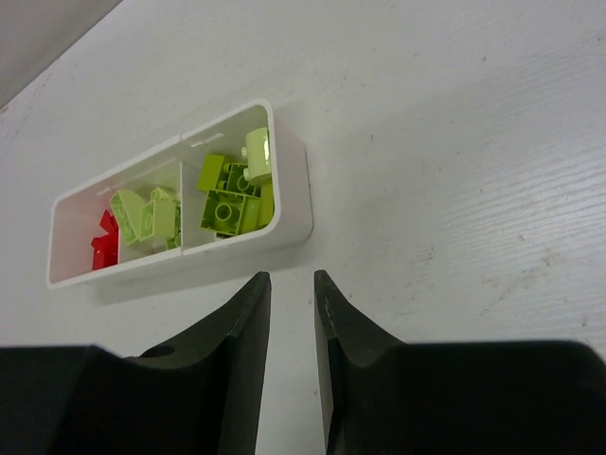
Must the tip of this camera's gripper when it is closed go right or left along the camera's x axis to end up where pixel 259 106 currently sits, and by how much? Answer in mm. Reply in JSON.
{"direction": "left", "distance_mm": 26}

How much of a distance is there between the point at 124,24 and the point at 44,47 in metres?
0.213

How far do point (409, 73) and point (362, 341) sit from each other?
243mm

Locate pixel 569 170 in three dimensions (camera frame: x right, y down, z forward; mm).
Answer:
(148, -34, 207)

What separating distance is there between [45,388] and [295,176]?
24.4 cm

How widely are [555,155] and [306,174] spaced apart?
0.539 feet

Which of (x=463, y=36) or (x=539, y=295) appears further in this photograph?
(x=463, y=36)

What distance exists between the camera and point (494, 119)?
0.233m

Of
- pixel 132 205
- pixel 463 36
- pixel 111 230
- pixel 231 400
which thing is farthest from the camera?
pixel 111 230

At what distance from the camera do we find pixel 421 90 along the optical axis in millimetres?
262

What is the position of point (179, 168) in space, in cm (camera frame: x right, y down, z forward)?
(-11.2, -5.5, 33.4)

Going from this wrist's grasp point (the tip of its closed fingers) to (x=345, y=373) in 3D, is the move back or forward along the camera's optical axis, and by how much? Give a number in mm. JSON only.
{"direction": "back", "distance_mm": 96}

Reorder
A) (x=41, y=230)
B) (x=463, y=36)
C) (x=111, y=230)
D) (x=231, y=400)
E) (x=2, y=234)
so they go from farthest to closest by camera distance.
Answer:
(x=2, y=234) → (x=41, y=230) → (x=111, y=230) → (x=463, y=36) → (x=231, y=400)

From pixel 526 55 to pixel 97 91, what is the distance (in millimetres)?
516

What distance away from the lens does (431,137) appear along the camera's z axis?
25.2 centimetres

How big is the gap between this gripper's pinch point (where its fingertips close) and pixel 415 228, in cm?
12.7

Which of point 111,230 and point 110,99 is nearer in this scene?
point 111,230

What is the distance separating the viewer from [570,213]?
203 mm

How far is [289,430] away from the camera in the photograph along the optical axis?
10.64 inches

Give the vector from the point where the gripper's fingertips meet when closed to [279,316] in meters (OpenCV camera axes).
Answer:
(-0.014, 0.047, 0.142)

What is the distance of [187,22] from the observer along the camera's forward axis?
1.398 ft

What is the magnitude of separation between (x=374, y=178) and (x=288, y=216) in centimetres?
7.1

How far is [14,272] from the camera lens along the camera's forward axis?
0.551 meters

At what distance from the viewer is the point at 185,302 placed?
34.9 cm

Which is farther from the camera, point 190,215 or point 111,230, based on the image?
point 111,230

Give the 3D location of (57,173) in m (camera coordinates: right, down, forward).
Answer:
(-0.355, -0.081, 0.531)

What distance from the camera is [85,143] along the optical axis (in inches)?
19.79
